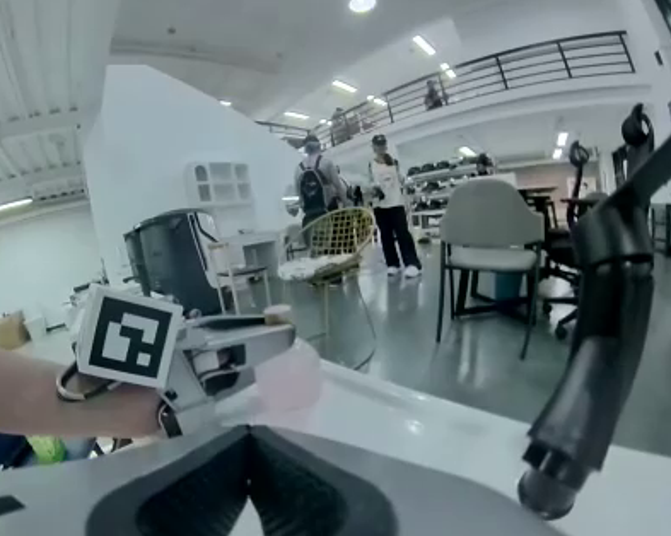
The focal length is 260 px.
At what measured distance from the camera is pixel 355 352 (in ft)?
4.559

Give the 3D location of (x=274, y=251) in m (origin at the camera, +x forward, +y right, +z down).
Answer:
(3.825, -0.907, -0.256)

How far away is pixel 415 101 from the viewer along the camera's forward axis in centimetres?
556.8

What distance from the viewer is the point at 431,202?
5.920 m

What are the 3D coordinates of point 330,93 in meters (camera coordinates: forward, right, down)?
(7.379, 0.112, -5.315)

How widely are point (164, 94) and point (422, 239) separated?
5.783 meters

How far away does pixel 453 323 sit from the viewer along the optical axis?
1.632 metres

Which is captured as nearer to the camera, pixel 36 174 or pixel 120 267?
pixel 120 267

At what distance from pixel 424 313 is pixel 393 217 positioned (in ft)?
4.635

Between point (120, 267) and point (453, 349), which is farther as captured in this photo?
point (120, 267)

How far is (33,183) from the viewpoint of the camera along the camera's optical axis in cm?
219.3

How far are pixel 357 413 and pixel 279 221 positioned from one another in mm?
4154

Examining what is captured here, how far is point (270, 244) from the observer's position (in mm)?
3791

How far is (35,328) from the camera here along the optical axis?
2349mm

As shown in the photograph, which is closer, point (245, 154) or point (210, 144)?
point (210, 144)

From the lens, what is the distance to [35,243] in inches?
103.23

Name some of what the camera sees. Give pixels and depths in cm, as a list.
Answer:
- bottle (296,383): 25.9 cm

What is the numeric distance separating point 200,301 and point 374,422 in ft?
7.449
